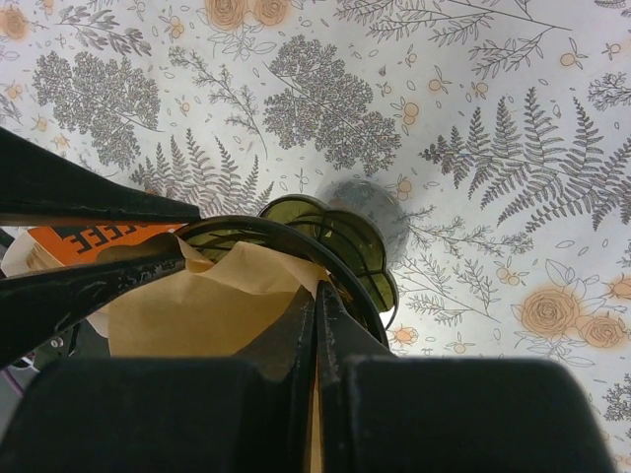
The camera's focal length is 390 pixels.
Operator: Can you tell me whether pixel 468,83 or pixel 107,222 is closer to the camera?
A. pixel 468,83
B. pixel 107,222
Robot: B. pixel 107,222
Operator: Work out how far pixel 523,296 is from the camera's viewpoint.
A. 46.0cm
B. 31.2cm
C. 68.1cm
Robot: B. 31.2cm
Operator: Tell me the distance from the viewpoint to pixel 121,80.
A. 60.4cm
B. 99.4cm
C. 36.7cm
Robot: C. 36.7cm
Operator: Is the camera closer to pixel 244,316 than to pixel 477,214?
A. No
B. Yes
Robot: B. Yes
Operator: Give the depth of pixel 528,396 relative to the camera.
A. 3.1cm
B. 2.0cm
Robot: A. 3.1cm
